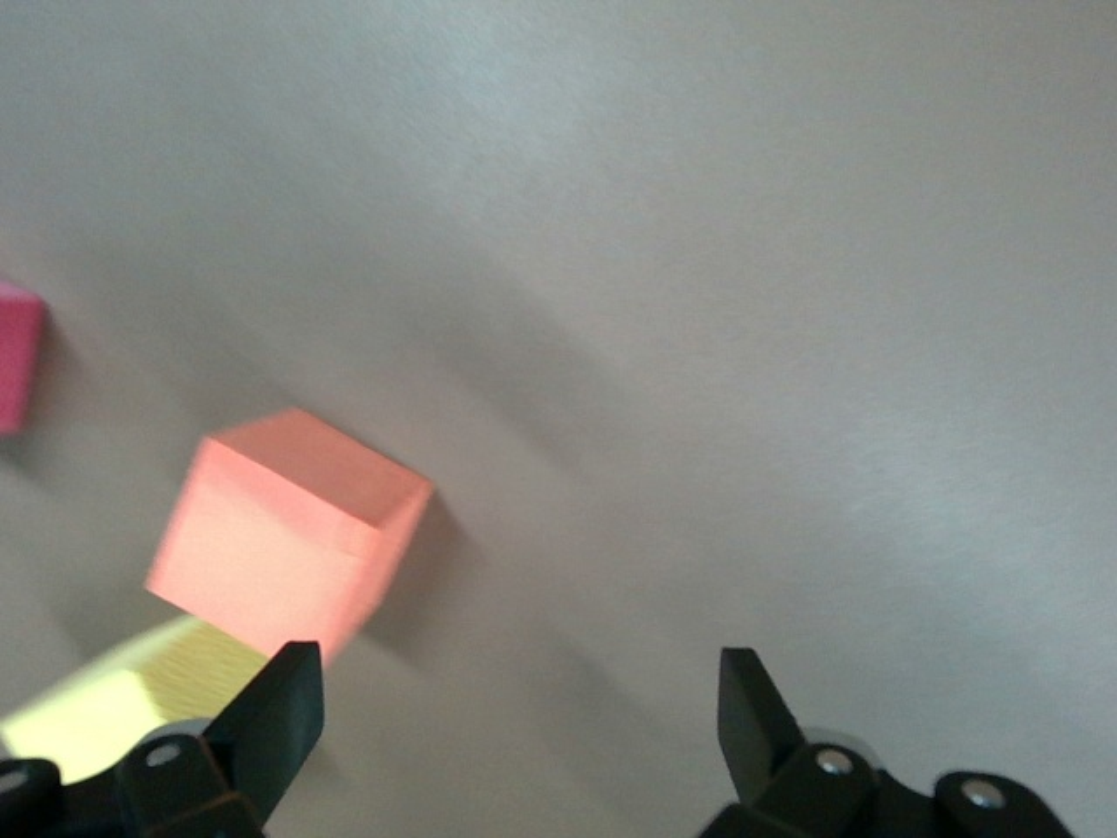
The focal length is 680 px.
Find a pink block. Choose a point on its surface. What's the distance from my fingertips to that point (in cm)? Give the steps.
Where the fingertips would meet: pixel (521, 682), depth ≈ 16.4 cm
Pink block: pixel (21, 306), depth ≈ 26.8 cm
Ahead = object depth - fingertip depth = 26.8 - 16.4 = 10.4 cm
Right of the fingertips ≈ -20.7 cm
Down from the fingertips ≈ -11.0 cm
Total distance = √(ahead² + right² + down²) = √(10.4² + (-20.7)² + (-11.0)²) = 25.6 cm
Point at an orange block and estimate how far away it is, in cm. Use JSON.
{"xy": [292, 522], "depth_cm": 21.3}
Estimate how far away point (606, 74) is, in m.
0.232
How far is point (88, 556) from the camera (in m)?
0.293
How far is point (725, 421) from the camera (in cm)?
24.8
